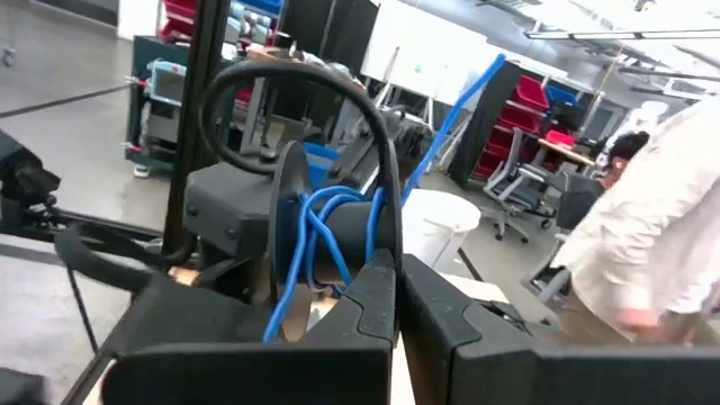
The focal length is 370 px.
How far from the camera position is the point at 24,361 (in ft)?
3.80

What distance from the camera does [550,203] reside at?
3.95 metres

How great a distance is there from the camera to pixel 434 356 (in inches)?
2.59

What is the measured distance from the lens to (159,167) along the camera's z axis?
241.4cm

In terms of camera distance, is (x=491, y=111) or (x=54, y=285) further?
(x=491, y=111)

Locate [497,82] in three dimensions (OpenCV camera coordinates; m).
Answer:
(1.658, -1.483, 4.418)

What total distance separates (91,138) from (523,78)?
14.720 feet

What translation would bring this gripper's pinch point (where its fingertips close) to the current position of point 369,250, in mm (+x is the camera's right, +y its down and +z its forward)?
(-8, -4, 9)

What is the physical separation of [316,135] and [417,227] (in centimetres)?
171.9

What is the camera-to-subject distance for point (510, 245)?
3472 millimetres

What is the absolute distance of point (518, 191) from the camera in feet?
11.65

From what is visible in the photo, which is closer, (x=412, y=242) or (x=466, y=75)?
(x=412, y=242)

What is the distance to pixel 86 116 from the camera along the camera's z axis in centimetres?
296.0

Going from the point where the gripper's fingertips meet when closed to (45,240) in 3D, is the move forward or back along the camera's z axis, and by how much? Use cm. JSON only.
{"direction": "forward", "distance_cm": 49.6}

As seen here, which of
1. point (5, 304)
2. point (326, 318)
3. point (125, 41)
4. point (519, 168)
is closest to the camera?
point (326, 318)

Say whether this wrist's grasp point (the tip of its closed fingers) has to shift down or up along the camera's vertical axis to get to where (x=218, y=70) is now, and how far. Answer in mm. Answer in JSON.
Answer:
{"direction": "up", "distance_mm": 217}

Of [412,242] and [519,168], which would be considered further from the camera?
[519,168]

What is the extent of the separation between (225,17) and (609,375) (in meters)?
0.59

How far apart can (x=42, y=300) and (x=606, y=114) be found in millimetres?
6006

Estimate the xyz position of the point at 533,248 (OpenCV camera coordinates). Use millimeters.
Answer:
(1730, 439, 3647)

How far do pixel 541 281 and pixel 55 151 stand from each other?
3.08 metres

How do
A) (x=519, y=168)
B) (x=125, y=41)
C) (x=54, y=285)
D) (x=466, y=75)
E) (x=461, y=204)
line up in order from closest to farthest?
1. (x=54, y=285)
2. (x=461, y=204)
3. (x=519, y=168)
4. (x=466, y=75)
5. (x=125, y=41)

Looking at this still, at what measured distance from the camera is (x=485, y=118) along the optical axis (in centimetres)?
442.8

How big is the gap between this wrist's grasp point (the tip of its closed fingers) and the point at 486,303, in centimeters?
81.2

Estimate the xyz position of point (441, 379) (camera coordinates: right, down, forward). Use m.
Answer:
(0.014, 0.030, 0.063)

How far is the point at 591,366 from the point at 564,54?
630.0cm

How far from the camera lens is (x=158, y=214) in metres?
2.08
